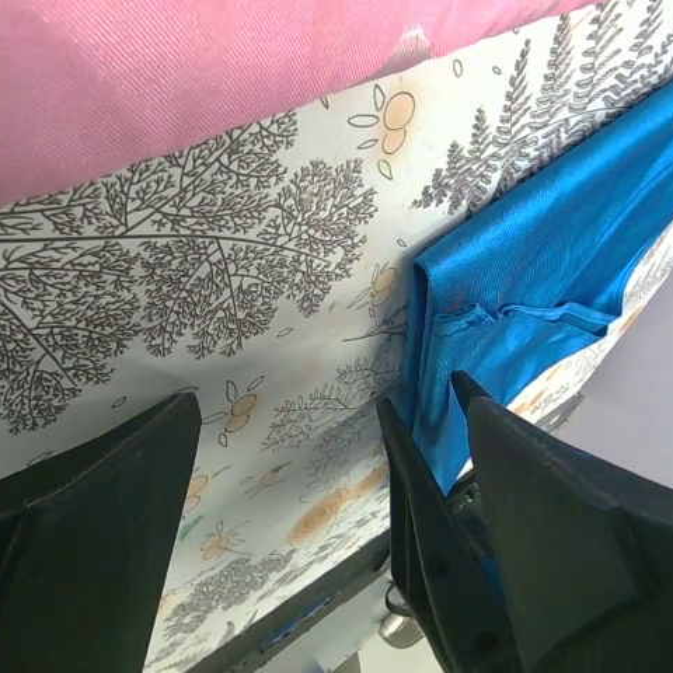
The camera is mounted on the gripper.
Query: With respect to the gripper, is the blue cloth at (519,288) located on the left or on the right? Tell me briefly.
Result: Should be right.
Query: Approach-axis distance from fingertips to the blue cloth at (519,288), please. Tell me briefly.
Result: It's 3.8 inches.
